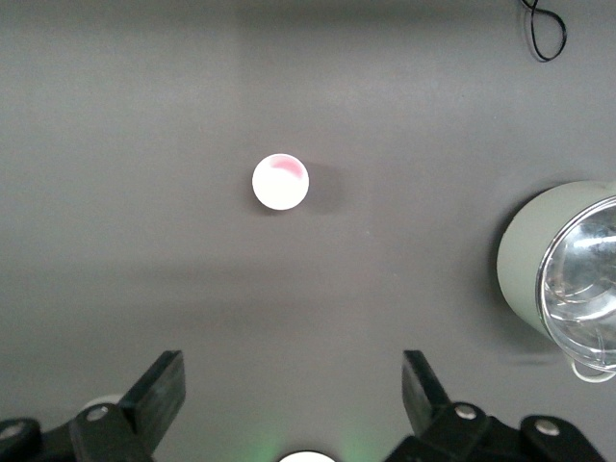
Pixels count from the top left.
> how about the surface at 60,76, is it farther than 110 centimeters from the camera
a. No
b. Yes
a.
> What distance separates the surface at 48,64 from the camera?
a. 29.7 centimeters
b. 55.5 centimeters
b.
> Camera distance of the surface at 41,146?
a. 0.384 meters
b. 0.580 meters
b.
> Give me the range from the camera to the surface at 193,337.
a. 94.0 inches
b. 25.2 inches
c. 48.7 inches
b.
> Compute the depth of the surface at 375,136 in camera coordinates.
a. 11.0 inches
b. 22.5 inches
b.
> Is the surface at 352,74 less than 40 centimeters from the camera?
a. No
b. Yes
a.
